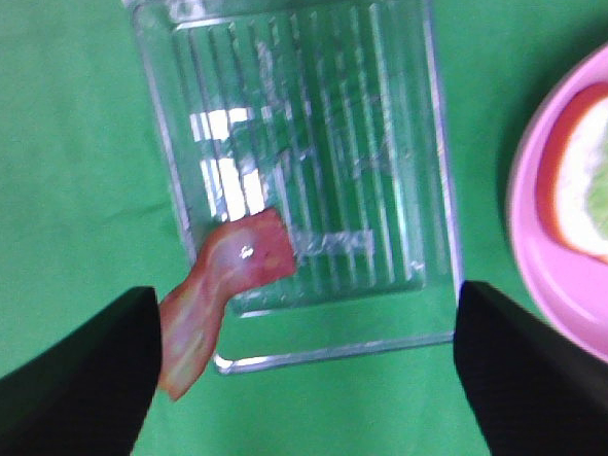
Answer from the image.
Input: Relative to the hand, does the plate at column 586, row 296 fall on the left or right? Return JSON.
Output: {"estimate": "right"}
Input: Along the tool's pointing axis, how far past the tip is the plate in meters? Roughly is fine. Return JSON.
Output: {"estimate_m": 0.15}
